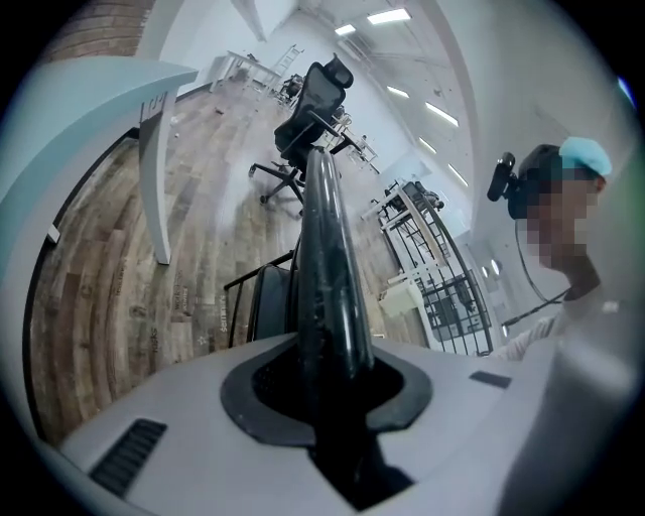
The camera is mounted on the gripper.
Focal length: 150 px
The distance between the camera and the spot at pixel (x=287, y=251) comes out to 1.1 m.
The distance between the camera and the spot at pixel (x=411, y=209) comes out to 1.8 m.
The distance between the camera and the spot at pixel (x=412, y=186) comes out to 3.1 m.
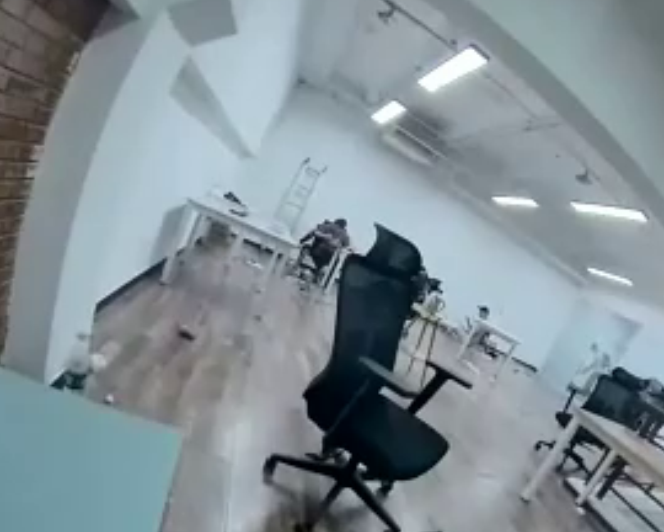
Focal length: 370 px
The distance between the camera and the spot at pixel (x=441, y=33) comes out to 3.5 m.
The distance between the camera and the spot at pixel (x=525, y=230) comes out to 5.3 m.
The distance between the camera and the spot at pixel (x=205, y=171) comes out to 4.1 m.
